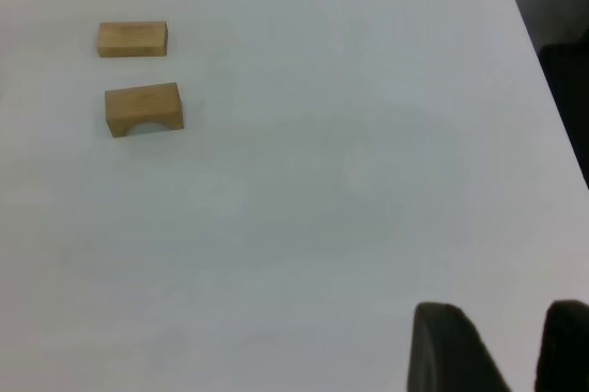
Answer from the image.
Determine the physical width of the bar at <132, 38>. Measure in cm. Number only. 3.0
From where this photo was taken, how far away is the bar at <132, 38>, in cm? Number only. 57.0
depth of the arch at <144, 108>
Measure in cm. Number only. 52.6
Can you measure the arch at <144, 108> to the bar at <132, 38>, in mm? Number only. 81
